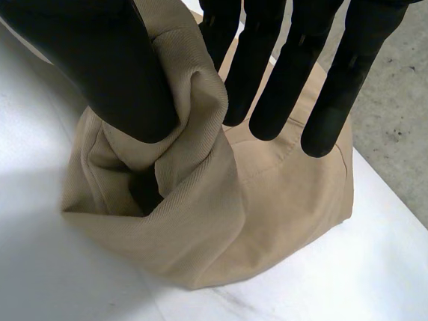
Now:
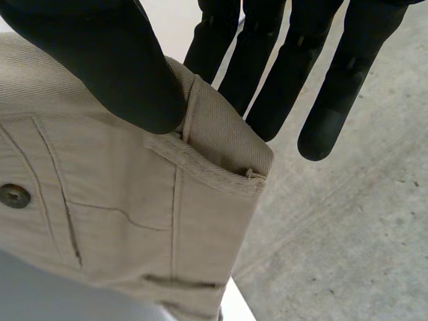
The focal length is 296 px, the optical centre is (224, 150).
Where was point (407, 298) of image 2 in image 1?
out of view
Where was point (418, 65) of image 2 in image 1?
out of view
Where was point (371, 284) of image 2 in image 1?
out of view
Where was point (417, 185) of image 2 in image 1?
out of view
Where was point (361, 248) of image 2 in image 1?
out of view
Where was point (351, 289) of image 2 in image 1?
out of view
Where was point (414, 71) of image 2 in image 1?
out of view
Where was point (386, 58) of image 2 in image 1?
out of view
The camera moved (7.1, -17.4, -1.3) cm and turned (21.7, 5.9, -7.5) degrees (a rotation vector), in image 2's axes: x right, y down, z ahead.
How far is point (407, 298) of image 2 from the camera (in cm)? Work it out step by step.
Match in image 1: out of view, so can't triangulate
Estimated depth ≈ 51.0 cm
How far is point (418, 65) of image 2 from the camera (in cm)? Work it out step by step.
Match in image 1: out of view, so can't triangulate
Estimated depth ≈ 61.6 cm
